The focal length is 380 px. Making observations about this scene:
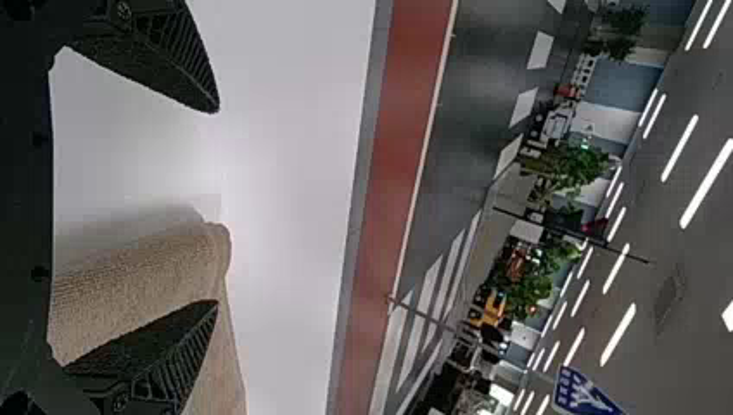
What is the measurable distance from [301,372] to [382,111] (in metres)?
1.948

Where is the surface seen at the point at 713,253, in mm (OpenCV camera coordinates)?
(3782, 518, 4049)

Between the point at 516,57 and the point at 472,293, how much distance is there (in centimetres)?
601.3

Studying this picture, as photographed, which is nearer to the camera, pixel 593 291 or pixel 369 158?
pixel 369 158

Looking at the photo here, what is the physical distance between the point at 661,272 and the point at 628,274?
1.735 meters

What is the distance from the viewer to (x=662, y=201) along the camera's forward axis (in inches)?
260.39

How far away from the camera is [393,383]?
531.8cm

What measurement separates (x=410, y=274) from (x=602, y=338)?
520.9 cm

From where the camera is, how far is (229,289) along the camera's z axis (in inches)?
14.60

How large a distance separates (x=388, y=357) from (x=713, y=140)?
5609 millimetres

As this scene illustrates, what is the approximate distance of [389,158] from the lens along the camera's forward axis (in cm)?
262.4

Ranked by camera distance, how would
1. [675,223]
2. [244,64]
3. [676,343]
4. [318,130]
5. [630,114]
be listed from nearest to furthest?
1. [244,64]
2. [318,130]
3. [676,343]
4. [675,223]
5. [630,114]

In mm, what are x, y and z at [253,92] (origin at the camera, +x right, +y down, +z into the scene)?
(-95, -95, 312)

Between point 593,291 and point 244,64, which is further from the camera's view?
point 593,291

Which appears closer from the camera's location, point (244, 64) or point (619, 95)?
point (244, 64)

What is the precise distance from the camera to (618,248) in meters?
8.649

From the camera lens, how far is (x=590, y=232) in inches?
233.51

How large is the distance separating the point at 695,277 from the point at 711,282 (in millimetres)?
439

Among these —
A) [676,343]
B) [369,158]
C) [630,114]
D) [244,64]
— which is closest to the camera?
[244,64]

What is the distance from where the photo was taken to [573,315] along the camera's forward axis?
10795 millimetres

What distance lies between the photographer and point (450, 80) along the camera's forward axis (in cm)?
314.1

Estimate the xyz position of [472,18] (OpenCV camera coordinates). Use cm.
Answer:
(88.2, -156.2, 309.3)

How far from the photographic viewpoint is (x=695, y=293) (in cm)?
407.7
